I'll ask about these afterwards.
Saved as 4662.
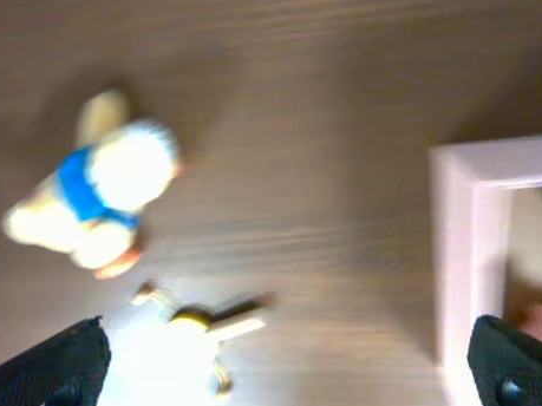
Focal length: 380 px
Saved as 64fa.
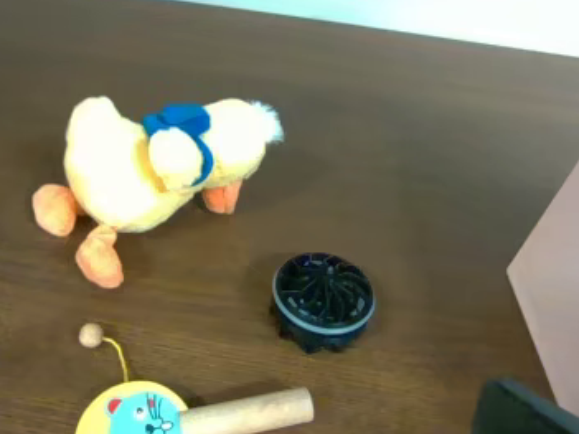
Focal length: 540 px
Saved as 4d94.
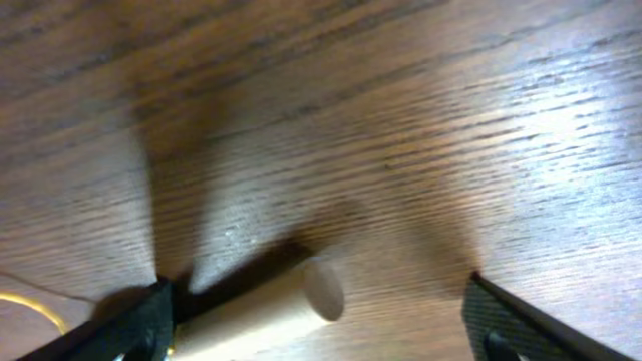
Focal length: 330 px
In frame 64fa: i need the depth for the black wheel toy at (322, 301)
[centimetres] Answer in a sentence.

The range from the camera to the black wheel toy at (322, 301) is 27.1 centimeters.

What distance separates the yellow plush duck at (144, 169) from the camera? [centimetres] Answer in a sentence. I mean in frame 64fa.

The z-distance from the camera to the yellow plush duck at (144, 169) is 27.3 centimeters.

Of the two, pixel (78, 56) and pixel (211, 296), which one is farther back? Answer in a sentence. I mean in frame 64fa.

Of pixel (78, 56) and pixel (211, 296), the more distant from the viewpoint is pixel (78, 56).

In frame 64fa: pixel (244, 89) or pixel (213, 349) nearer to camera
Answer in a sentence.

Between pixel (244, 89) and pixel (213, 349), the one more in the foreground is pixel (213, 349).

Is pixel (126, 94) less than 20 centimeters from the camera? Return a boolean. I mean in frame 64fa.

False

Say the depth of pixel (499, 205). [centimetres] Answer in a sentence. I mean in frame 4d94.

Pixel (499, 205) appears at a camera distance of 7.3 centimeters.

